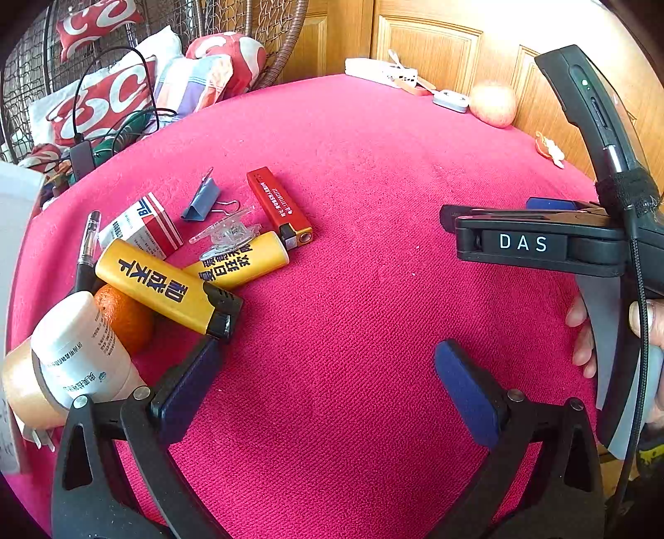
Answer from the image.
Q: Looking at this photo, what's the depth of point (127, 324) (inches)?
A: approximately 3.6 inches
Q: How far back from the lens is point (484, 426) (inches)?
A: approximately 2.4 inches
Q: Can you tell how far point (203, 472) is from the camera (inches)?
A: approximately 3.0 inches
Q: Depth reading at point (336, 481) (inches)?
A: approximately 3.1 inches
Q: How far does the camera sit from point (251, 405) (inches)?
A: approximately 3.8 inches
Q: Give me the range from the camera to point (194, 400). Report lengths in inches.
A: approximately 3.0 inches
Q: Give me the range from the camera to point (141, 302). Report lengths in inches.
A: approximately 3.7 inches
